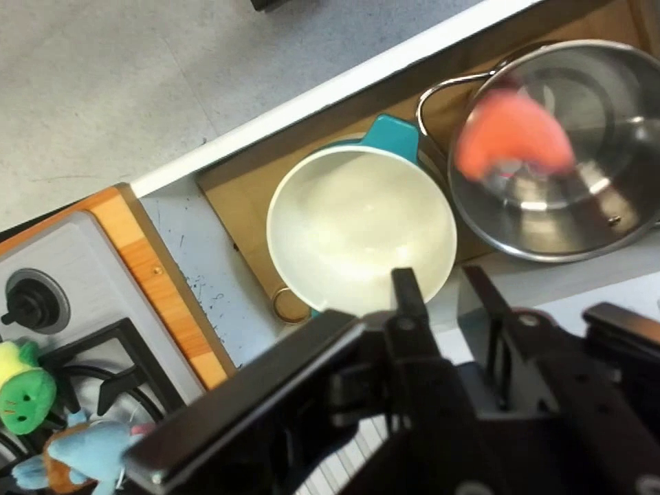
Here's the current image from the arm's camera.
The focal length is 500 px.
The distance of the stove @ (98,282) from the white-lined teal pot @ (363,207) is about 18.9 cm.
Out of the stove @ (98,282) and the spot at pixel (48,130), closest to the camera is the stove @ (98,282).
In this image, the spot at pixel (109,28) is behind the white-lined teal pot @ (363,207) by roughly 54.8 cm.
